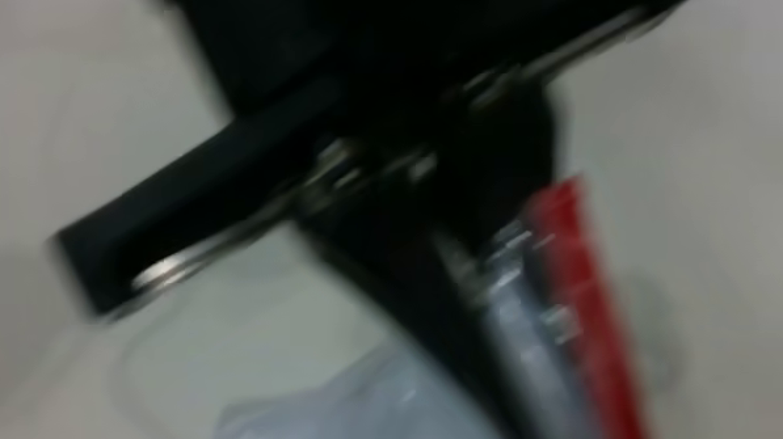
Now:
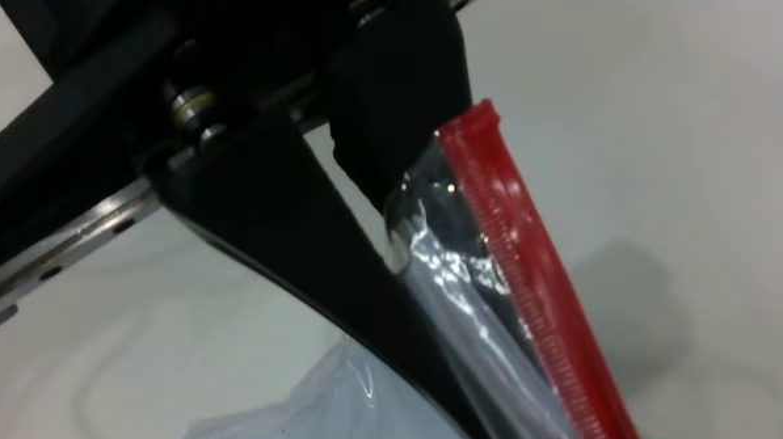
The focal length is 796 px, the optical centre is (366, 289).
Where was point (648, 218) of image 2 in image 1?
[655, 253]
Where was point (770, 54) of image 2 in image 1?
[773, 113]
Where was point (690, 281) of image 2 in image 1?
[689, 313]
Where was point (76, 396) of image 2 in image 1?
[121, 368]
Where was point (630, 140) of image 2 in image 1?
[643, 180]
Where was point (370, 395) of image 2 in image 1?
[398, 390]
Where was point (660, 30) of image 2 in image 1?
[676, 80]
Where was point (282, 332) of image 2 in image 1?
[318, 326]
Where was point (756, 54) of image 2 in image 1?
[760, 112]
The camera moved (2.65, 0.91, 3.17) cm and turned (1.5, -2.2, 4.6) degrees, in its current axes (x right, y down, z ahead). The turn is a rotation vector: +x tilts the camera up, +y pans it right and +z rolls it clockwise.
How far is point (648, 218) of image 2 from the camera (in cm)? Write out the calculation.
In image 1: (655, 253)
Lens distortion: small
Without the rotation = (655, 253) rotated by (-1.5, 2.2, -4.6) degrees = (687, 249)
Parallax in x = 687 − 648 = 39 px
Pixels from centre = 687 − 366 = 321 px
Depth = (focal length × move right − pixels from centre × move ahead) / parallax = (796 × 2.65 − 321 × 3.17) / 39 = (2109.4 − 1017.57) / 39 = 1091.83 / 39 = 28.0 cm
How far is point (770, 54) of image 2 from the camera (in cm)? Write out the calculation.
In image 1: (773, 113)
Lens distortion: small
Without the rotation = (773, 113) rotated by (-1.5, 2.2, -4.6) degrees = (795, 98)
Parallax in y = 98 − 54 = 44 px
Pixels from centre = 98 − 289 = -191 px
Depth = (focal length × move down − pixels from centre × move ahead) / parallax = (796 × 0.91 − (-191) × 3.17) / 44 = (724.36 − (-605.47)) / 44 = 1329.83 / 44 = 30.2 cm
